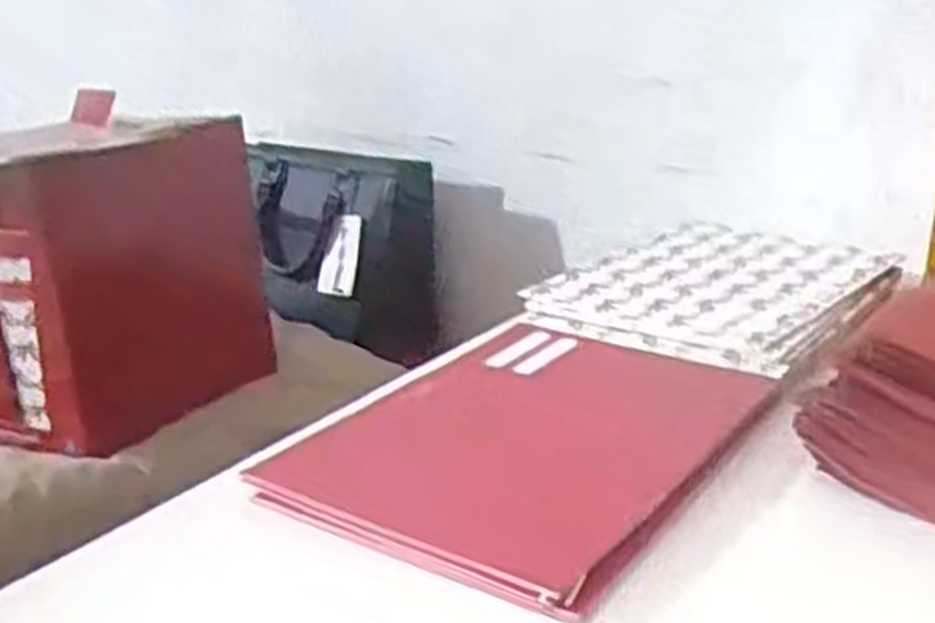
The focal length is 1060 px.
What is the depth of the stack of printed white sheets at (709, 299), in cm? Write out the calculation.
Endpoints: (519, 296), (902, 267)
Physical span ≈ 27.2 cm
Span in pixels = √((902 − 519)² + (296 − 267)²) = 384 px
Distance from the camera = focal length × physical span / span in pixels = 1060 × 27.2 / 384 = 75.1 cm
